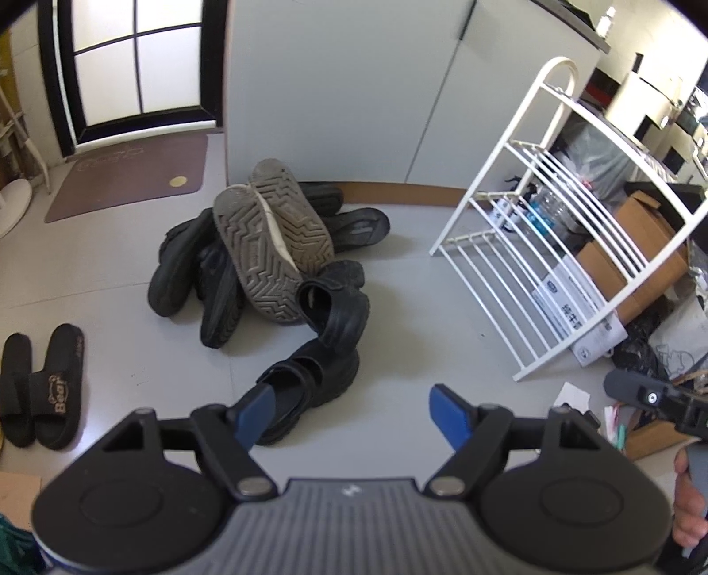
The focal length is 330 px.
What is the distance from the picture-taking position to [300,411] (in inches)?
19.21

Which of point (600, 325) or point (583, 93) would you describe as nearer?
point (600, 325)

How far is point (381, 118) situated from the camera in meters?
0.666

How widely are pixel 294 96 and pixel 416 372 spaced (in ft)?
2.133

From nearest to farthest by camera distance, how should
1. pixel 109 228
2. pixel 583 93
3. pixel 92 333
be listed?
pixel 92 333
pixel 109 228
pixel 583 93

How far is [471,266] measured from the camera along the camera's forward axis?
34.80 inches

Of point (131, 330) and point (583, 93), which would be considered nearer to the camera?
point (131, 330)

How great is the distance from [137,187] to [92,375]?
599 millimetres

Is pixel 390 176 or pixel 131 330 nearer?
pixel 131 330

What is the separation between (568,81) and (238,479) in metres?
1.086

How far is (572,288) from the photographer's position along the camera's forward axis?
0.743 metres

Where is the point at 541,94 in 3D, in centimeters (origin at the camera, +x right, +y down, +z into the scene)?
(52.2, -60.7, 64.9)

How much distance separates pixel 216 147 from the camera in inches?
36.61

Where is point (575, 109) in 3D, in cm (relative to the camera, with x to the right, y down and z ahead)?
(43.8, -39.9, 43.9)

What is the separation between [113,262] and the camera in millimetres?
628

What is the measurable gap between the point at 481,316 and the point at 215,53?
3.860 feet

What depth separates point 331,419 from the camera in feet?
1.894

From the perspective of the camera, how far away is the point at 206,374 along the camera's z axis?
0.565 m

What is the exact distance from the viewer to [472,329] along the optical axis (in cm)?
76.3

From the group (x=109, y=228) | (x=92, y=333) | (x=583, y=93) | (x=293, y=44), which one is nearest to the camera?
(x=293, y=44)

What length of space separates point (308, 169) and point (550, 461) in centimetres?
80.8

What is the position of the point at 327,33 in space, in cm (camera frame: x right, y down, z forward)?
(-6.0, -52.8, 44.6)

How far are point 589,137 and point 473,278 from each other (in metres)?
0.700
